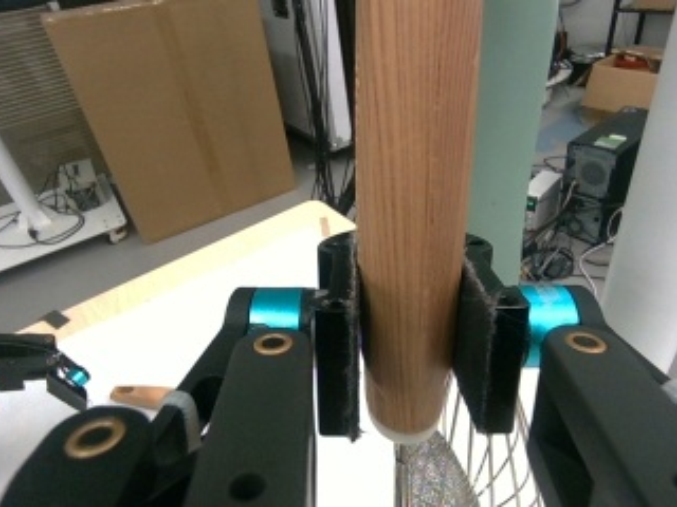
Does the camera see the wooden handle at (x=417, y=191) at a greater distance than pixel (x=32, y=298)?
no
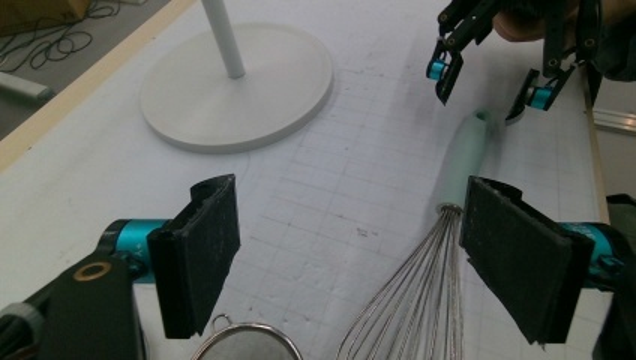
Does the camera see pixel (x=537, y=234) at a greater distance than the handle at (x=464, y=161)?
no
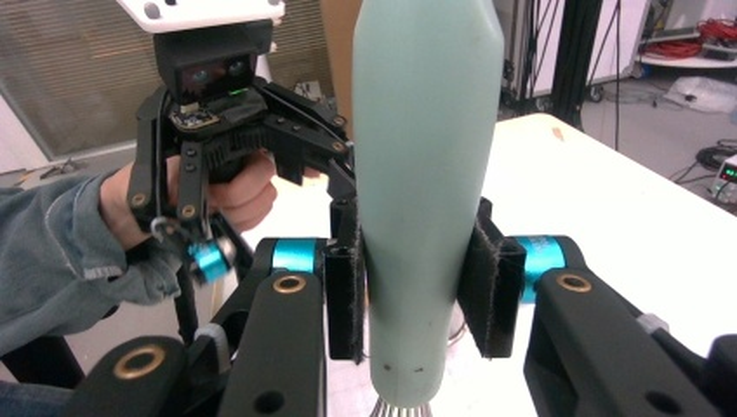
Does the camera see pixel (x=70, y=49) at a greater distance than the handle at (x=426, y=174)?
yes
